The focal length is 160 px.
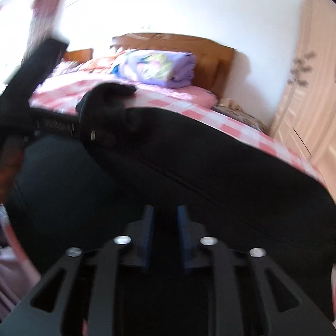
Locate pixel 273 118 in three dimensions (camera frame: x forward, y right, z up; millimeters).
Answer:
(1383, 1124, 531)

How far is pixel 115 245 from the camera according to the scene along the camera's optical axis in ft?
0.222

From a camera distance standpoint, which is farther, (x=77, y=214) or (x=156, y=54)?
(x=156, y=54)

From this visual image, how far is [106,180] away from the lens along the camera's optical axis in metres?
0.179

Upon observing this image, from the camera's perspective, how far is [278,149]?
39.0 centimetres

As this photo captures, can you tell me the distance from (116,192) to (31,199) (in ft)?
0.366

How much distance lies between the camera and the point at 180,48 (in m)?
1.387

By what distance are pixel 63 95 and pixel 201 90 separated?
121.2 cm

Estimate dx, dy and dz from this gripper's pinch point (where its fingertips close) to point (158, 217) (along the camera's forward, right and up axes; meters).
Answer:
(0.016, -0.008, -0.007)

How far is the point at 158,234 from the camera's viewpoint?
0.133 metres

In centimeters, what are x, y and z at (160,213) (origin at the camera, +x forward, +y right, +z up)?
(14.6, -0.8, -4.3)

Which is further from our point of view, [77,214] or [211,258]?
[77,214]

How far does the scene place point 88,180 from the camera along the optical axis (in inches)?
6.86

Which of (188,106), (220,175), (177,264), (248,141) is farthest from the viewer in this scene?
(188,106)

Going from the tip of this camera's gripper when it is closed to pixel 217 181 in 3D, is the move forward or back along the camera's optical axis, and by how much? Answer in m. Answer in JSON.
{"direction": "forward", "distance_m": 0.049}

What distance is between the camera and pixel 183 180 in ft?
0.565

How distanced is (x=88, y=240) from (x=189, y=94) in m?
1.244

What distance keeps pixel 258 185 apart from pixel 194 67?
1.615 meters

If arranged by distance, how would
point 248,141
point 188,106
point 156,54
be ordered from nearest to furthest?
point 248,141 < point 188,106 < point 156,54

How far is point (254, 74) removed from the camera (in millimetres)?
1262

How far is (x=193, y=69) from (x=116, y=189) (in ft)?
4.940

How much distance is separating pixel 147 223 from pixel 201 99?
1.258m

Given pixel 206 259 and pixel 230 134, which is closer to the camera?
pixel 206 259

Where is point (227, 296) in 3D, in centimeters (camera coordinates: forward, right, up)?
(3.9, 2.1, -4.4)

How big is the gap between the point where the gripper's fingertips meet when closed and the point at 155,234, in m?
0.023

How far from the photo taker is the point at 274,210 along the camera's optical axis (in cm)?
15.8

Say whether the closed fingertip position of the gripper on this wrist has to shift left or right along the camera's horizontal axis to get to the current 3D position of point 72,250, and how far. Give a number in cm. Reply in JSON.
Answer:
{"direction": "left", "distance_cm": 4.6}
